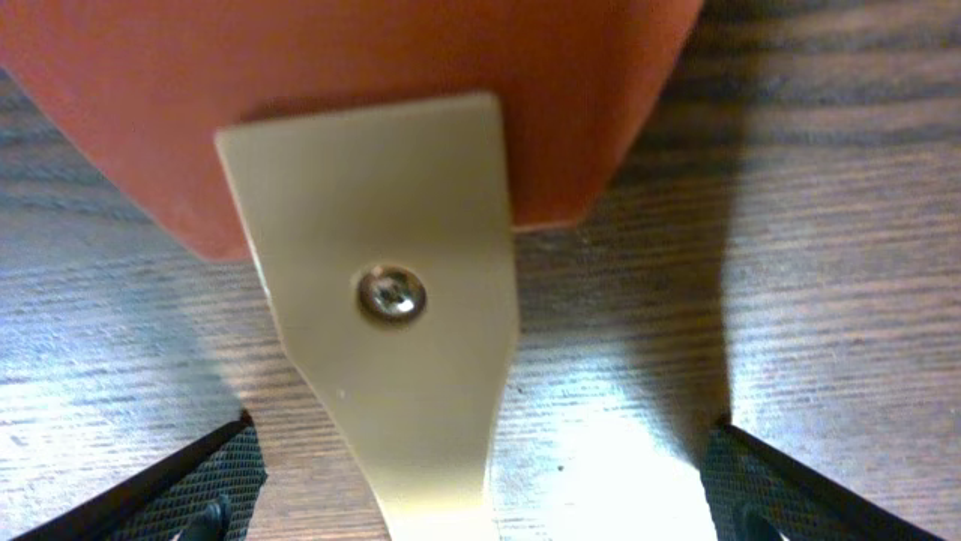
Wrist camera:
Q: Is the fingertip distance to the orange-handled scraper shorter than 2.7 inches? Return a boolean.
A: True
